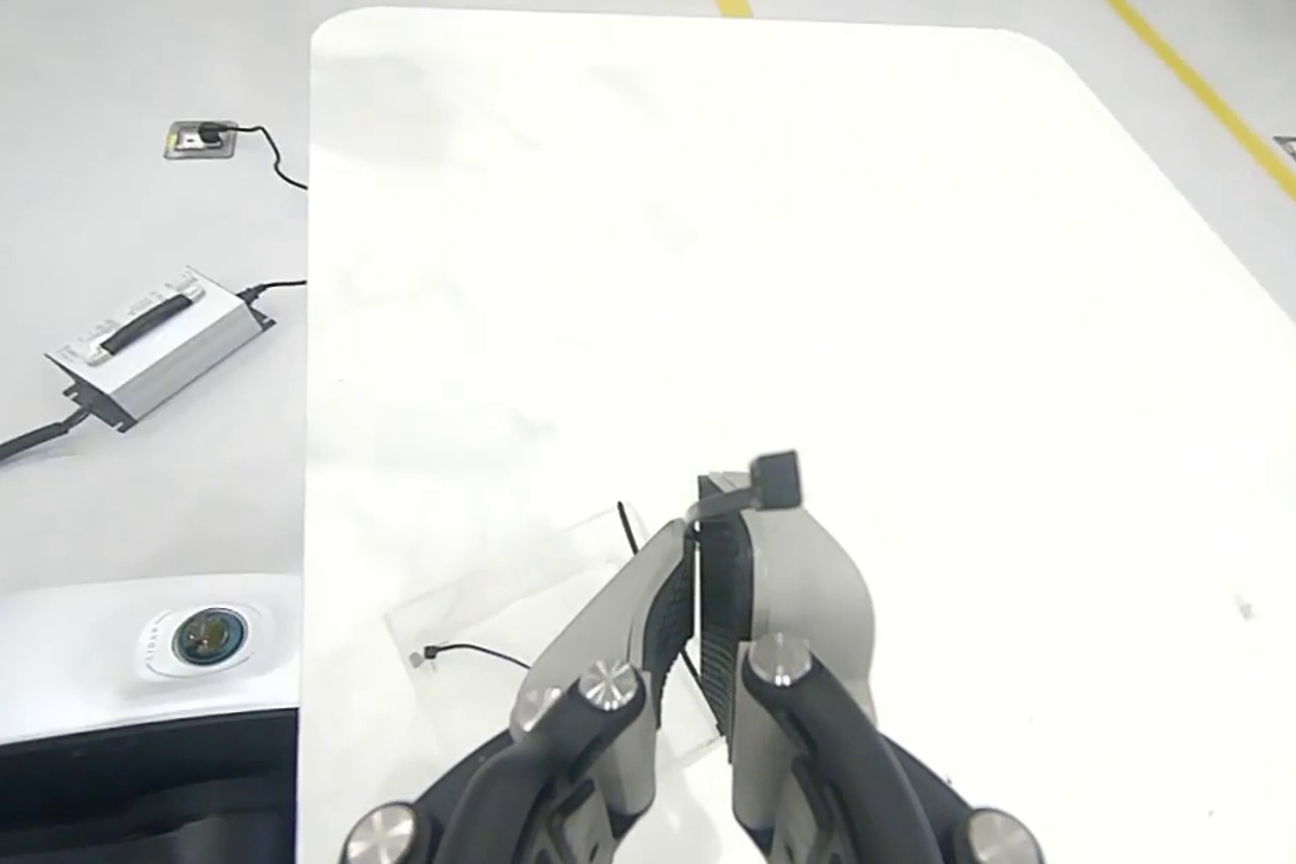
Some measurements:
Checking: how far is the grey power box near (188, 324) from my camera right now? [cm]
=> 99.1 cm
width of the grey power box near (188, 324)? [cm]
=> 14.8 cm
